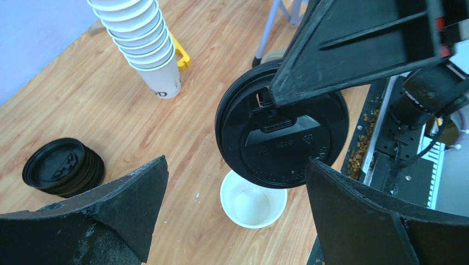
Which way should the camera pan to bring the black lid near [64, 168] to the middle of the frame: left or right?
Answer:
left
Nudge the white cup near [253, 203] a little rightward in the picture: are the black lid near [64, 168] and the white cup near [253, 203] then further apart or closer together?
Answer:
further apart
